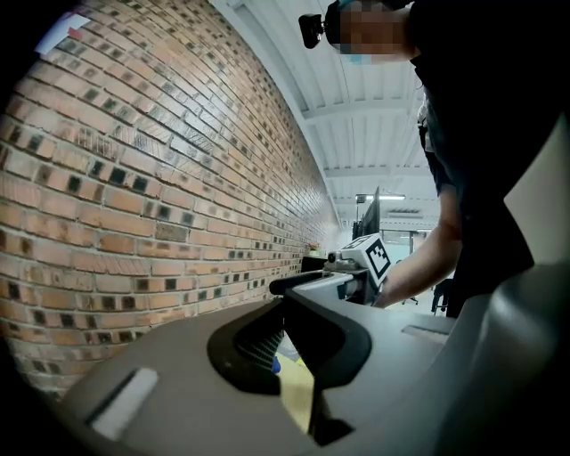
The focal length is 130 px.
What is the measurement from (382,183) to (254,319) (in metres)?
4.16

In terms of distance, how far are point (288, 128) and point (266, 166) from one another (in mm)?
620

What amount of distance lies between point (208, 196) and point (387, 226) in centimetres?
555.4

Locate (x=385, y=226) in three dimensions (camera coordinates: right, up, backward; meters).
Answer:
(3.680, -0.025, -4.307)

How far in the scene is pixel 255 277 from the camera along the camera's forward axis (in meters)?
0.82

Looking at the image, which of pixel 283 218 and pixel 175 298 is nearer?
pixel 175 298

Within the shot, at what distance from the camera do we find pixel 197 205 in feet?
1.55

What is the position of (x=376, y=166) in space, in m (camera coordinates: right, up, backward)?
(2.115, 1.399, -2.636)

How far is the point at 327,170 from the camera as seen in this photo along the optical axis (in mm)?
3095

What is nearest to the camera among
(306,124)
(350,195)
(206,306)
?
(206,306)

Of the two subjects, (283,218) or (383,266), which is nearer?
(383,266)

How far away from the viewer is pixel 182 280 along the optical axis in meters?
0.41

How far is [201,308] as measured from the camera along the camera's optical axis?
0.48m

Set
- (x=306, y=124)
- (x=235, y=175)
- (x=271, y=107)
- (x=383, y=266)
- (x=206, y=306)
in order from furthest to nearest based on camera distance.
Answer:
(x=306, y=124) > (x=271, y=107) > (x=235, y=175) > (x=206, y=306) > (x=383, y=266)

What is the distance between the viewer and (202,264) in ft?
1.63

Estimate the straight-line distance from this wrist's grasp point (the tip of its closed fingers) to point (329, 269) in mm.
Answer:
149

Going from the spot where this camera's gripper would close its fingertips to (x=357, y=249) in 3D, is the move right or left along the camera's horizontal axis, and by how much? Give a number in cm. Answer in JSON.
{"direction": "right", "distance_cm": 10.1}

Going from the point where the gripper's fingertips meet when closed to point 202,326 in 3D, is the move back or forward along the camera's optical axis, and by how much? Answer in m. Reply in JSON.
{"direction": "back", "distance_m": 0.052}

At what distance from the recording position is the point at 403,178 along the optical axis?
104.58 inches

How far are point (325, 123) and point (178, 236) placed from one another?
2.42 metres

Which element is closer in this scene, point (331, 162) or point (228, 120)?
point (228, 120)

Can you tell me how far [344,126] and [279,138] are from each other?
155.3 cm

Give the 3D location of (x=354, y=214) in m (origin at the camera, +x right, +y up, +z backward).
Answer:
(2.302, 0.397, -4.225)

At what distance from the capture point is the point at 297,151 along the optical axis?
1381mm

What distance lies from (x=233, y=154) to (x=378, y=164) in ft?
10.69

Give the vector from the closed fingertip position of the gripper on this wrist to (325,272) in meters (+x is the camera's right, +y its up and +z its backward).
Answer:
(0.062, -0.030, -0.114)

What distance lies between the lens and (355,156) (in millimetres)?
2469
